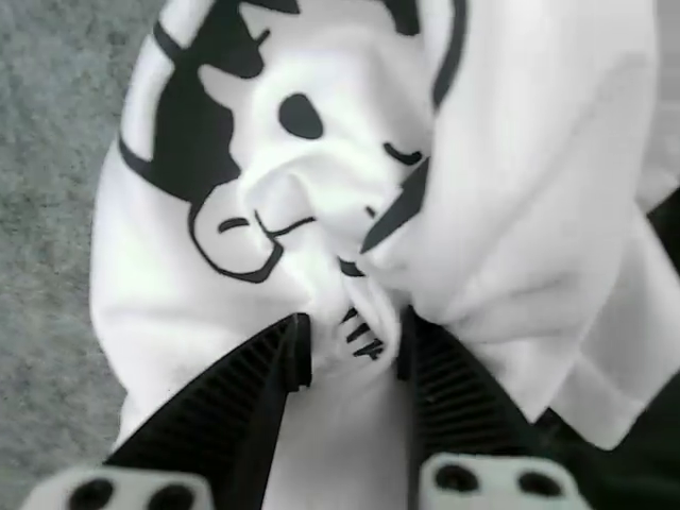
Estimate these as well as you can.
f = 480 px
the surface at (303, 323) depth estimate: 12 cm.
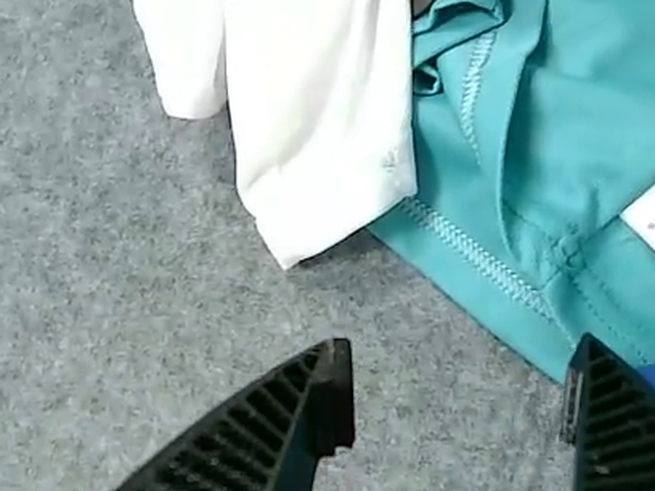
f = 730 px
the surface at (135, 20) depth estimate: 32 cm.
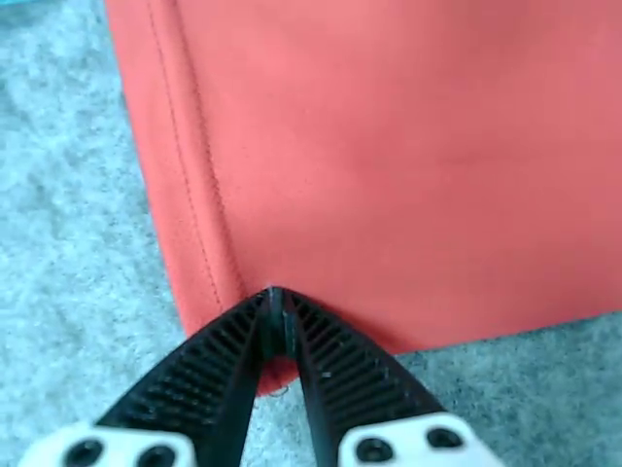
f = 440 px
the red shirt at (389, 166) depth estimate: 12 cm.
